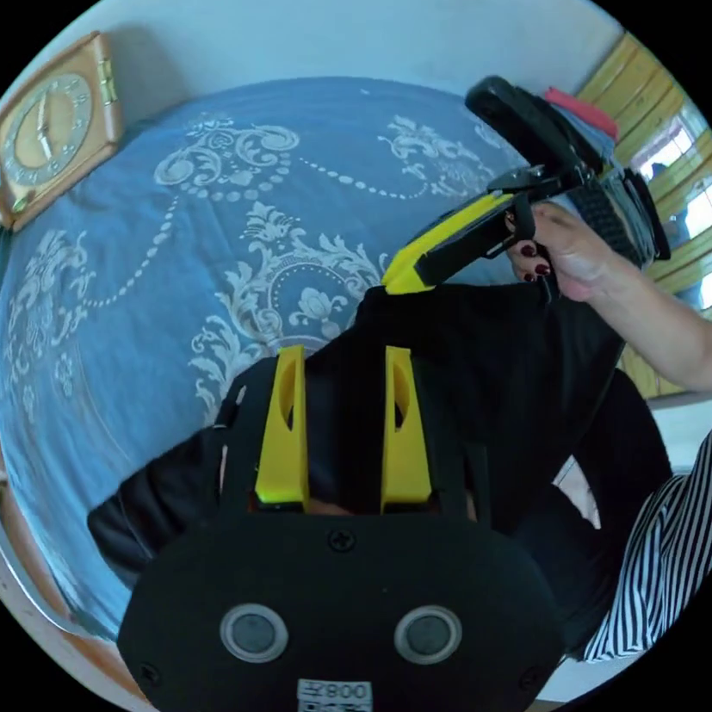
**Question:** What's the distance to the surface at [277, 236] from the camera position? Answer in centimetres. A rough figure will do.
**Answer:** 34 centimetres

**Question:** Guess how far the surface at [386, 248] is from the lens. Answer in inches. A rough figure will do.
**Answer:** 15 inches

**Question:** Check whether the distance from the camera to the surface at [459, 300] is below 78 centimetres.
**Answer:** yes

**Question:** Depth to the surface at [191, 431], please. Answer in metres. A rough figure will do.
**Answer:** 0.26 metres

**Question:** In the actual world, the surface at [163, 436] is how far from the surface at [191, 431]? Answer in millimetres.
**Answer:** 46 millimetres

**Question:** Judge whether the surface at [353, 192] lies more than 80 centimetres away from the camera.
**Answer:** no

